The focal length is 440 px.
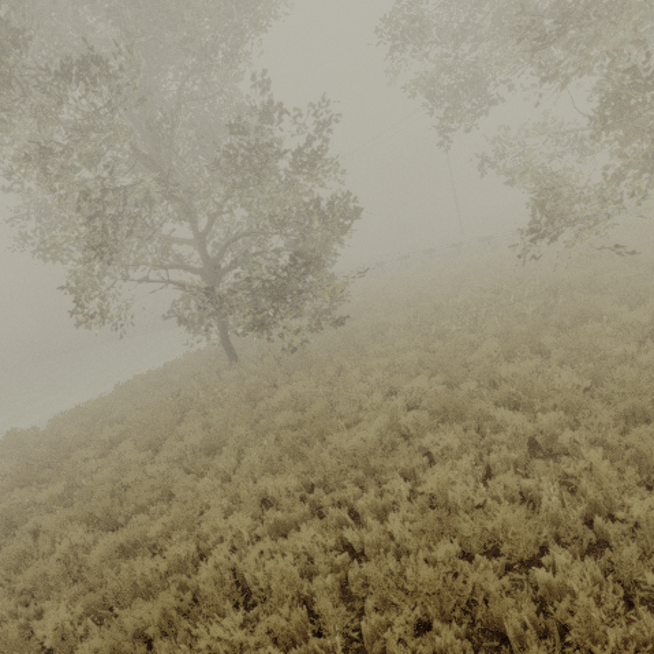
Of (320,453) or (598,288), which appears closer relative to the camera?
(320,453)

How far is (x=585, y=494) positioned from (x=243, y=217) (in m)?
17.3

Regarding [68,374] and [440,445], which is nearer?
[440,445]

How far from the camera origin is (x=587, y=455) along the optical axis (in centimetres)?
542

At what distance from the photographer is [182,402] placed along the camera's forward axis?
1363cm

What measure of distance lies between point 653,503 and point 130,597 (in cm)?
639

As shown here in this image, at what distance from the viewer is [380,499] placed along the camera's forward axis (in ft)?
19.8

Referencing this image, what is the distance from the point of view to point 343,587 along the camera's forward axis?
16.6 feet

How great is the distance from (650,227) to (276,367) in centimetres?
1601

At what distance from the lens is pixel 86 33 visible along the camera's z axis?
13881mm

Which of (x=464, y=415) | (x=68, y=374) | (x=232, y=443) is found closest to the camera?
(x=464, y=415)

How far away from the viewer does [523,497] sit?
19.3 feet

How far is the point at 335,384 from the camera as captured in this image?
11.7 metres

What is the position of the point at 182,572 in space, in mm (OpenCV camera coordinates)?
(-2075, 3532, 5786)

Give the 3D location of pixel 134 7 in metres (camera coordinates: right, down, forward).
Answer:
(-5.54, -9.00, 13.01)

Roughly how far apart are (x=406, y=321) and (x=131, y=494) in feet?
35.0

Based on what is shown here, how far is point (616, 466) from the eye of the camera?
5418mm

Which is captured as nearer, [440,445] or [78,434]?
[440,445]

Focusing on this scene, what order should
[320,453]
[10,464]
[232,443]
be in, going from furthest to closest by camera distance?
[10,464]
[232,443]
[320,453]

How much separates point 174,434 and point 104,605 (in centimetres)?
574
